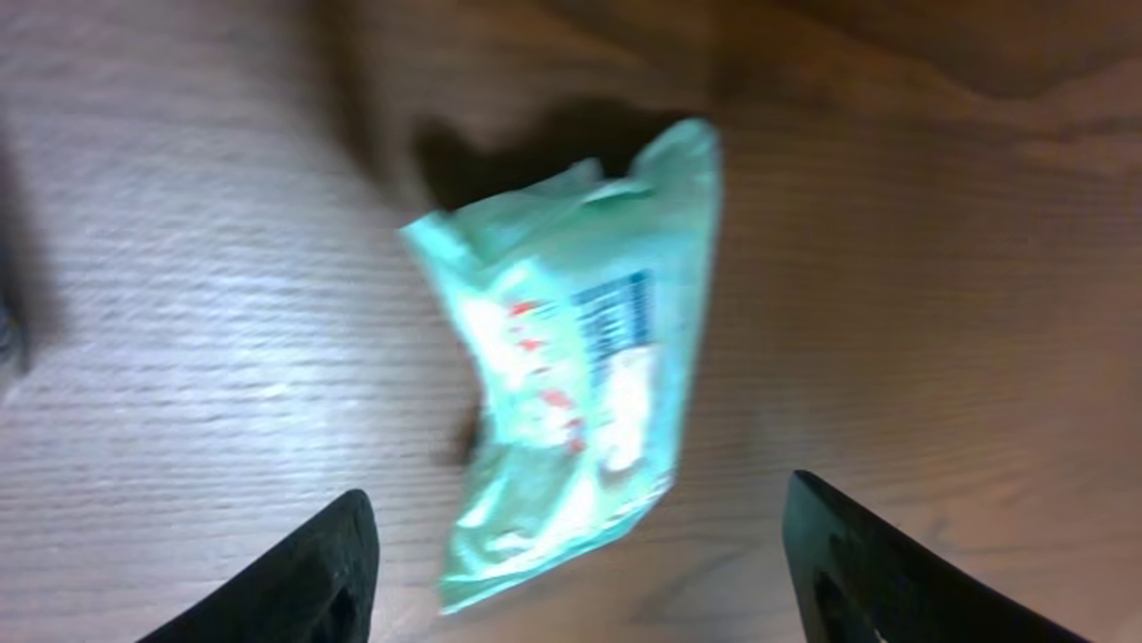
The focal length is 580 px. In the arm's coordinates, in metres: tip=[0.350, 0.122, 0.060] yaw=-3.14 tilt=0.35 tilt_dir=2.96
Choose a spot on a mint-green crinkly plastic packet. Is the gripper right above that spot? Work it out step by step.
Mint-green crinkly plastic packet: pixel (571, 358)
Spot straight below the gripper: (498, 382)
Gap right in the picture ≈ 0.015 m
Gap up in the picture ≈ 0.007 m
Picture right, in the arm's axes = (cos(yaw), sin(yaw)) = (cos(-3.14), sin(-3.14)) = (-1.000, -0.002)
Picture up, in the arm's axes = (-sin(yaw), cos(yaw)) = (0.002, -1.000)
Move = gap right * picture right + gap up * picture up = 0.015 * (-1.000, -0.002) + 0.007 * (0.002, -1.000) = (-0.015, -0.007) m
Goal = tip + move = (0.350, 0.122) + (-0.015, -0.007) = (0.335, 0.115) m
Distance to move = sqrt((-0.015)^2 + (-0.007)^2) = 0.017 m
Lined up (within 0.02 m)? 0.017 < 0.02, so yes
